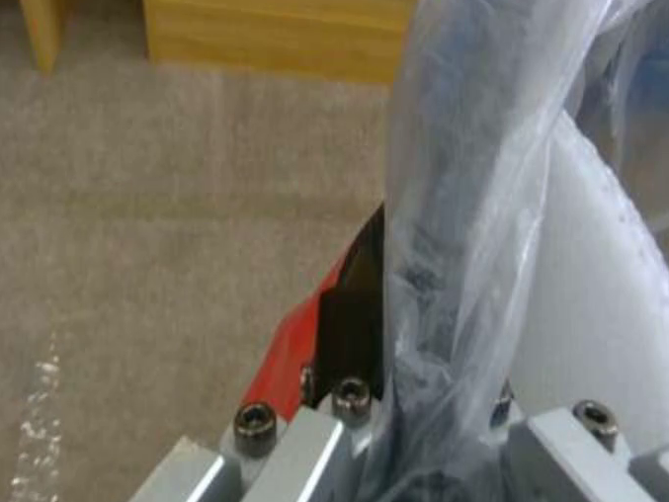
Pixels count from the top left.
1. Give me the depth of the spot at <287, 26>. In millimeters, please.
856 mm
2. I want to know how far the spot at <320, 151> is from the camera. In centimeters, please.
82 cm
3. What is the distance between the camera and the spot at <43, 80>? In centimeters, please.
78 cm
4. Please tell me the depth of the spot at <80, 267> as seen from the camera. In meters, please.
0.62 m
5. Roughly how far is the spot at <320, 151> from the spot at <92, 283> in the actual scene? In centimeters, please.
38 cm
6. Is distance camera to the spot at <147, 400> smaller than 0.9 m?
yes
